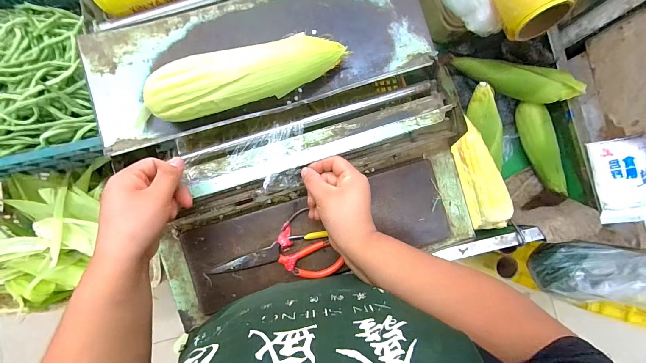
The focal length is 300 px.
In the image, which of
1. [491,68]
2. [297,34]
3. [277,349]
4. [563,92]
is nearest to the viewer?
[277,349]

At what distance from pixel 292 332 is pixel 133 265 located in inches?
6.61

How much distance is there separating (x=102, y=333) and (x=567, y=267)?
971mm

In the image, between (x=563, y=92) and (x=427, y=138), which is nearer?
(x=427, y=138)

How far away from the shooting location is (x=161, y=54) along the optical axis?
1.360 ft

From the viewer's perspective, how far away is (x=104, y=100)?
39.1cm

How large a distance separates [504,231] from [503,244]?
2.7cm

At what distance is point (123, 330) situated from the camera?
0.919ft

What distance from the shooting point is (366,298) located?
0.299 metres

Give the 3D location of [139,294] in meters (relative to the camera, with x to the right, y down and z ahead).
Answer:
(-0.181, 0.112, 0.291)

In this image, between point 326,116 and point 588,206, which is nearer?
point 326,116

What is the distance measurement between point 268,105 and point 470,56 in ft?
1.609

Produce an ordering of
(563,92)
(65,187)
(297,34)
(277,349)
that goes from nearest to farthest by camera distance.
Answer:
(277,349) → (297,34) → (563,92) → (65,187)

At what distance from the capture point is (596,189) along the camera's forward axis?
575mm

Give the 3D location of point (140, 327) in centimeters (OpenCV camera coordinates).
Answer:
(-18.3, 14.7, 29.6)

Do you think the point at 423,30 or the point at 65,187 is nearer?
the point at 423,30

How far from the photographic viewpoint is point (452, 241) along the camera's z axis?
460 millimetres

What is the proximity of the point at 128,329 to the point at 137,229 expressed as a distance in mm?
96

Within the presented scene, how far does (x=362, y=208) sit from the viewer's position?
352 millimetres

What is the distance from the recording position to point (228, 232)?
1.378 feet

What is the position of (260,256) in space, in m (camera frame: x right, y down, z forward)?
(-0.087, 0.105, 0.413)

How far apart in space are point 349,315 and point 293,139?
23.7cm

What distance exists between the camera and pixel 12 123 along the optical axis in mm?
594
